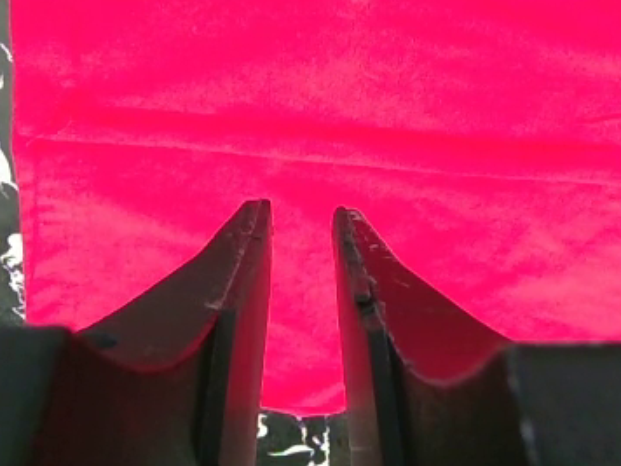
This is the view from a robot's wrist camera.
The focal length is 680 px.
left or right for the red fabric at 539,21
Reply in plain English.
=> It's right for the red fabric.
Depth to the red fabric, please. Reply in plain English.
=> About 0.238 m from the camera.
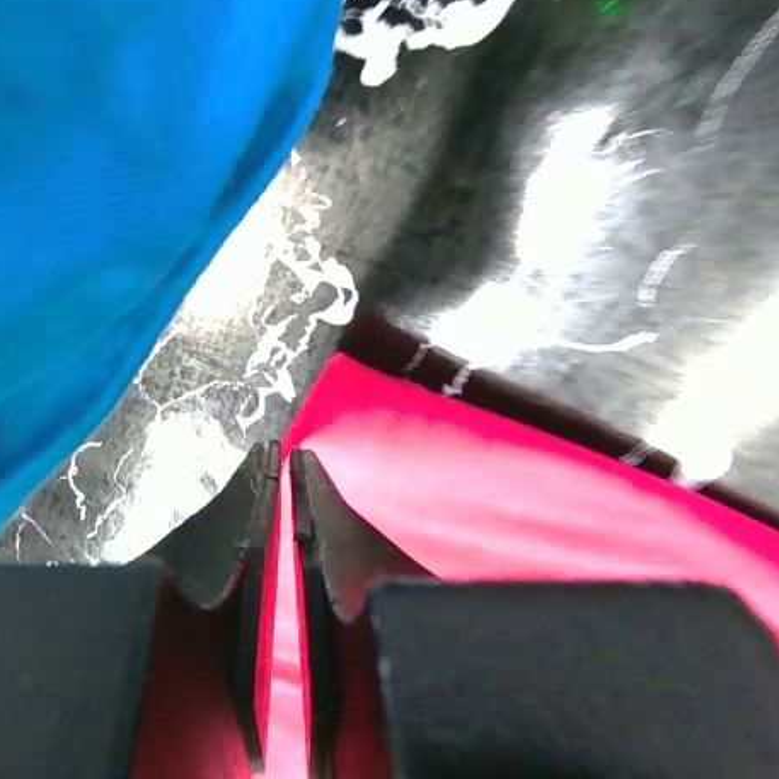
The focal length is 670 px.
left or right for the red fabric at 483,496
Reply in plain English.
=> It's right for the red fabric at 483,496.
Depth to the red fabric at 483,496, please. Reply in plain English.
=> About 0.170 m from the camera.
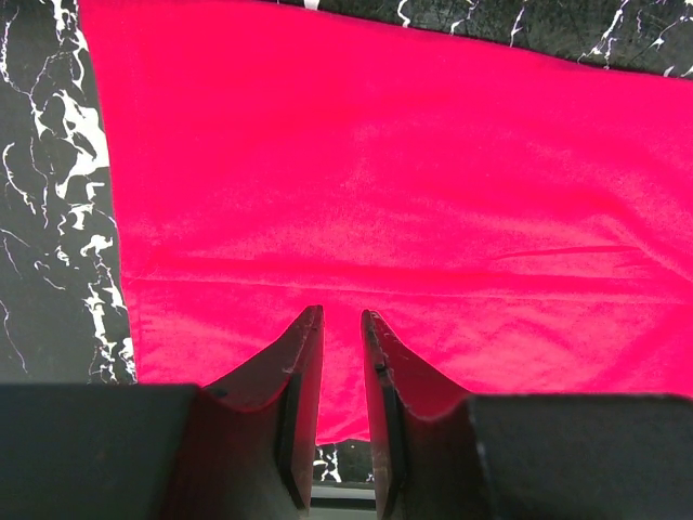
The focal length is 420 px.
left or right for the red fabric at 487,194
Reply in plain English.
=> It's right for the red fabric.
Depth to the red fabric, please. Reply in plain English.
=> About 0.227 m from the camera.
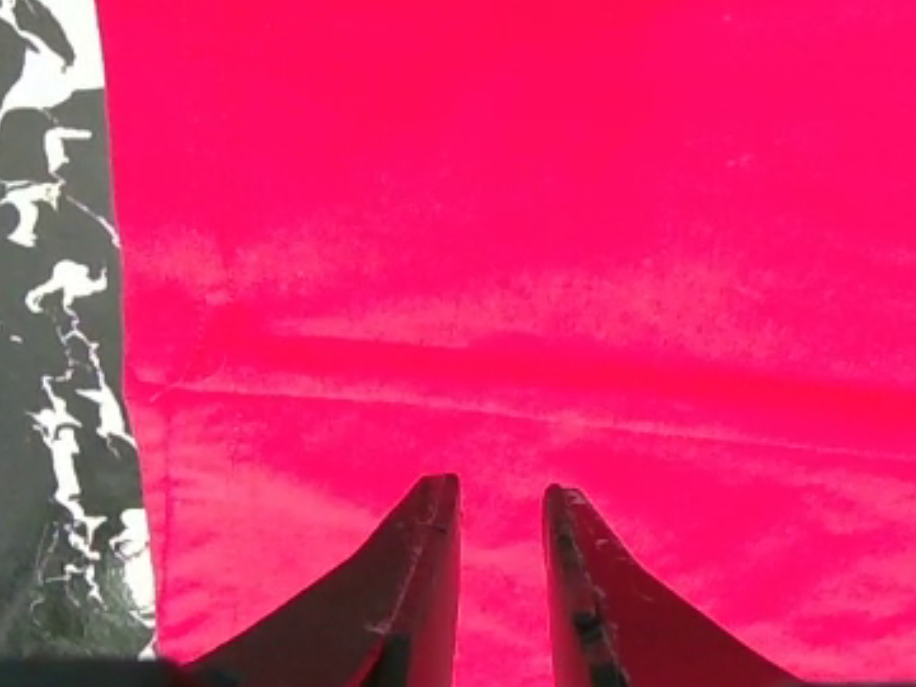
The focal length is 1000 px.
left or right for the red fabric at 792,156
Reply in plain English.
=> It's right for the red fabric.
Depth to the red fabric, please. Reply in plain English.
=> About 0.188 m from the camera.
